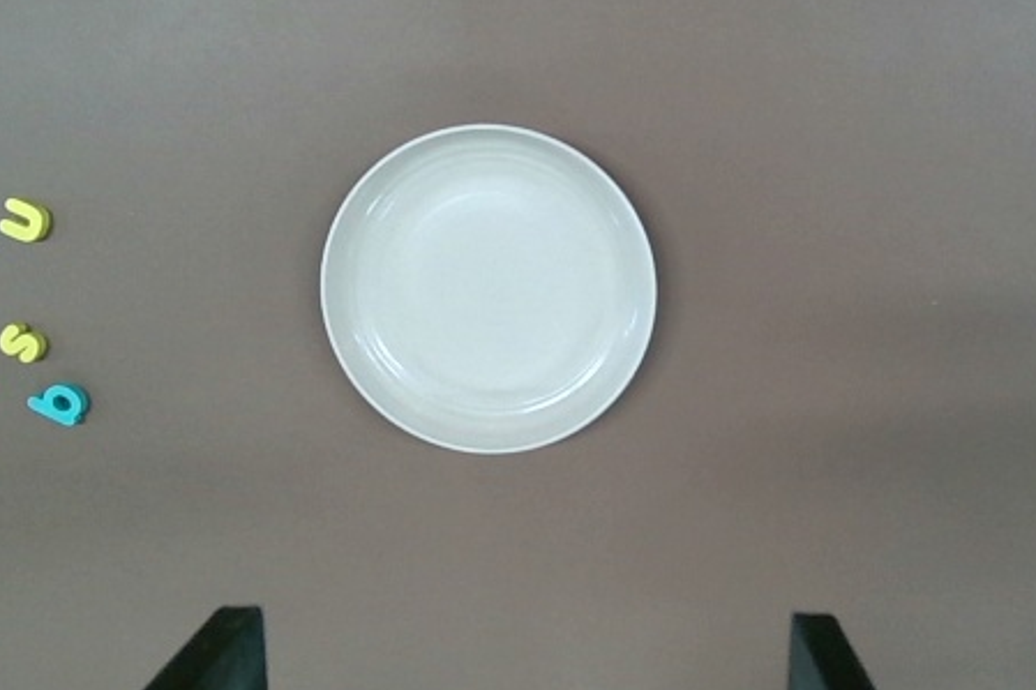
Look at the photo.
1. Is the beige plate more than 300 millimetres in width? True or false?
False
